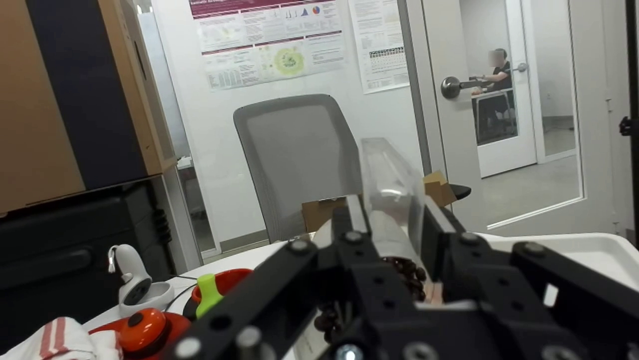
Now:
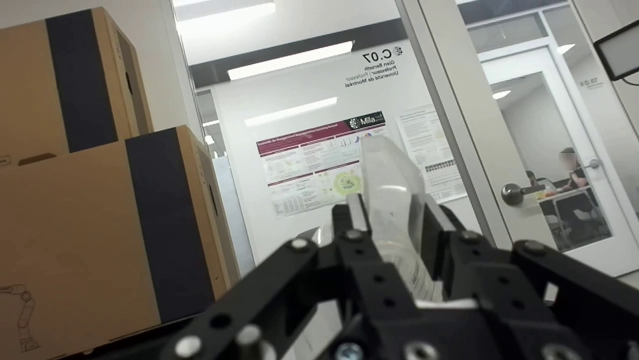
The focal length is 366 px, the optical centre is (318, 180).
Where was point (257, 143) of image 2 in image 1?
[190, 1]
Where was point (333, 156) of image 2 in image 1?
[276, 28]
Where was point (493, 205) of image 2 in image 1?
[431, 97]
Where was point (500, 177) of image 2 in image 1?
[444, 69]
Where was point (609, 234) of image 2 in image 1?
[515, 133]
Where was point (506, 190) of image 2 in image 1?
[446, 83]
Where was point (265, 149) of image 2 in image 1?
[199, 10]
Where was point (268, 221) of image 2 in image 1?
[201, 94]
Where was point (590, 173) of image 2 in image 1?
[515, 76]
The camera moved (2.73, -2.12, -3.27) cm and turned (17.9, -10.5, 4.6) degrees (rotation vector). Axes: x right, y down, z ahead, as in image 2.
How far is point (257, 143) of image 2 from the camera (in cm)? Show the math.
Same point in image 1: (190, 1)
Lens distortion: small
Without the rotation = (190, 1) rotated by (-17.9, 10.5, -4.6) degrees = (262, 139)
Disparity in x = 262 - 257 = 5 px, too small to triangulate
Depth by eye ≈ 225.9 cm
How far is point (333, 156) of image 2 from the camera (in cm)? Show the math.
Same point in image 1: (276, 28)
Lens distortion: small
Without the rotation = (276, 28) rotated by (-17.9, 10.5, -4.6) degrees = (338, 152)
Disparity in x = 338 - 333 = 5 px, too small to triangulate
Depth by eye ≈ 229.7 cm
